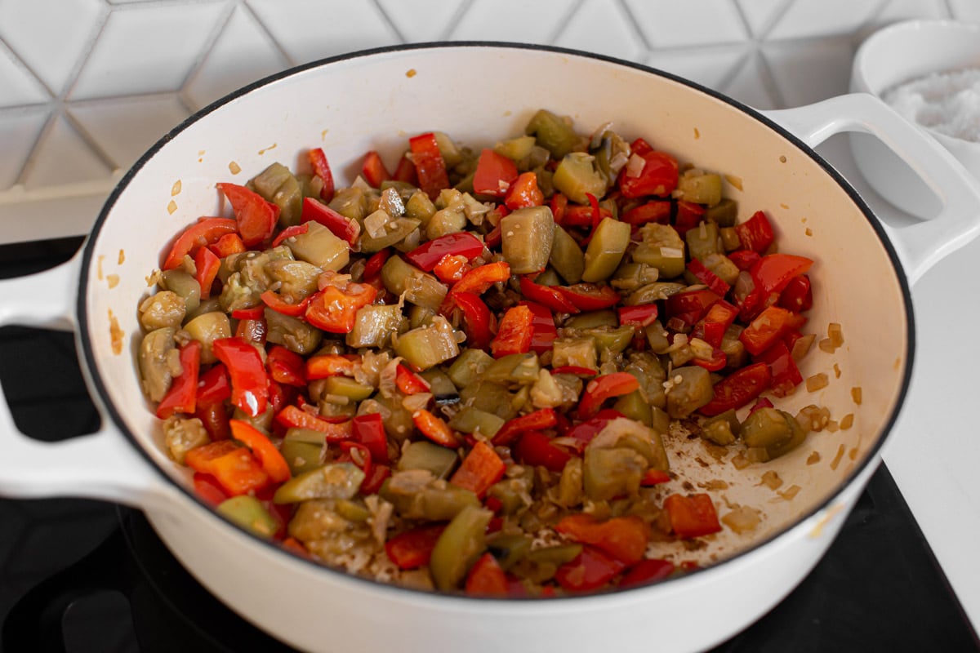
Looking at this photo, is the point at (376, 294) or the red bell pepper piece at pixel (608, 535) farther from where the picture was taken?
the point at (376, 294)
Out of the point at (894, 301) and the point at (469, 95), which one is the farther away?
the point at (469, 95)
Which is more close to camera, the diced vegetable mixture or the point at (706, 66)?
the diced vegetable mixture
